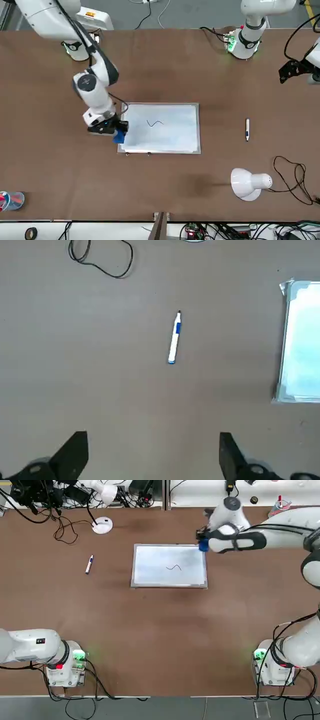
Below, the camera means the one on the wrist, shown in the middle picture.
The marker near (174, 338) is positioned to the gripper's right.
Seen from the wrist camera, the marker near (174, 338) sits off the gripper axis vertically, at 0.059 m up.
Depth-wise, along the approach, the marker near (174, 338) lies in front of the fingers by 0.423 m.
